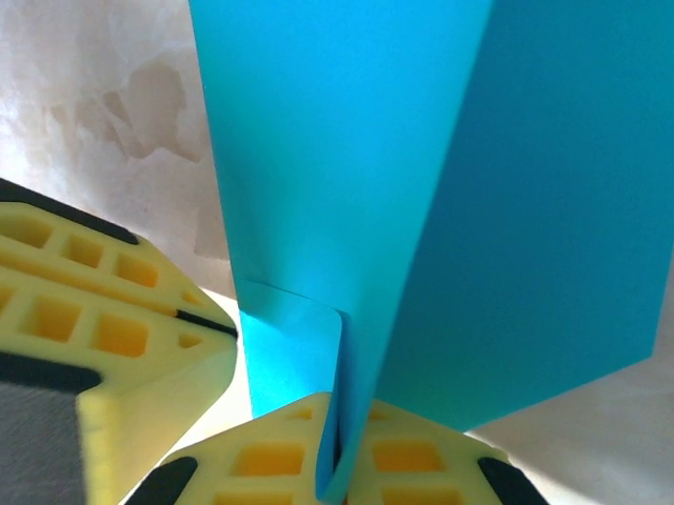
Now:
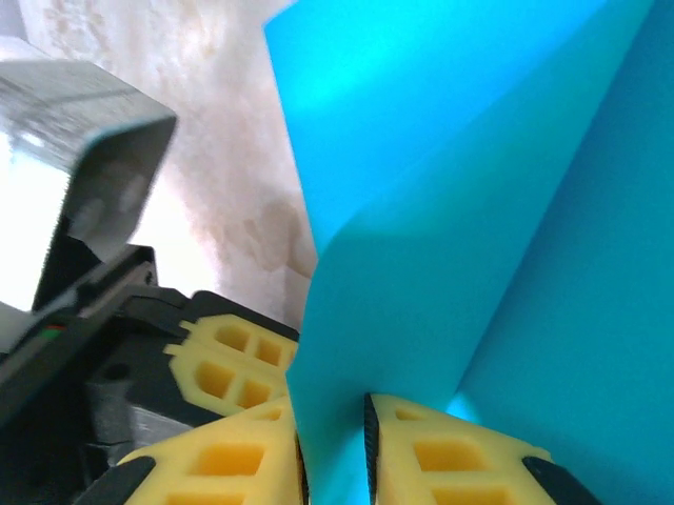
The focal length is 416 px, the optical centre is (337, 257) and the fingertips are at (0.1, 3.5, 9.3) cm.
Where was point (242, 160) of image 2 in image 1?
[103, 9]
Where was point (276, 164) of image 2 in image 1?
[153, 11]
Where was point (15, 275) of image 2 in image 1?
out of view
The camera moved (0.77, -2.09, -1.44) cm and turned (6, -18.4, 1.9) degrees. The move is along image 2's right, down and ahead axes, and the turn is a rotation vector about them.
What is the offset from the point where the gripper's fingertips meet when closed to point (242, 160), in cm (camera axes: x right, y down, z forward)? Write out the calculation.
In image 1: (103, 9)
Lens distortion: small
Corrected for the turn = (103, 9) rotated by (-6, 18.4, -1.9) degrees = (258, 93)
Parallax in y = 93 - 160 = -67 px
Pixels from centre = 93 - 257 = -164 px
Depth = (focal length * move down - pixels from centre * move ahead) / parallax = (416 * (-2.09) - (-164) * (-1.44)) / (-67) = (-869.44 - 236.16) / (-67) = -1105.6 / (-67) = 16.5 cm
Right of the camera = (x - centre x) * depth / focal length = (242 - 337) * 16.5 / 416 = -3.8 cm
Down from the camera = (y - centre y) * depth / focal length = (160 - 257) * 16.5 / 416 = -3.8 cm
Offset = (right, down, depth) - fingertips = (-3.8, -3.8, 16.5) - (0.1, 3.5, 9.3) = (-3.9, -7.3, 7.2) cm
Would the fingertips close on that exact spot? no
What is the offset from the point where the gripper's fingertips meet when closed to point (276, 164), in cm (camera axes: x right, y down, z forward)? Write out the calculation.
In image 1: (153, 11)
Lens distortion: small
Corrected for the turn = (153, 11) rotated by (-6, 18.4, -1.9) degrees = (296, 87)
Parallax in y = 87 - 164 = -77 px
Pixels from centre = 87 - 257 = -170 px
Depth = (focal length * move down - pixels from centre * move ahead) / parallax = (416 * (-2.09) - (-170) * (-1.44)) / (-77) = (-869.44 - 244.8) / (-77) = -1114.24 / (-77) = 14.5 cm
Right of the camera = (x - centre x) * depth / focal length = (276 - 337) * 14.5 / 416 = -2.1 cm
Down from the camera = (y - centre y) * depth / focal length = (164 - 257) * 14.5 / 416 = -3.2 cm
Offset = (right, down, depth) - fingertips = (-2.1, -3.2, 14.5) - (0.1, 3.5, 9.3) = (-2.2, -6.7, 5.2) cm
Would the fingertips close on that exact spot? no
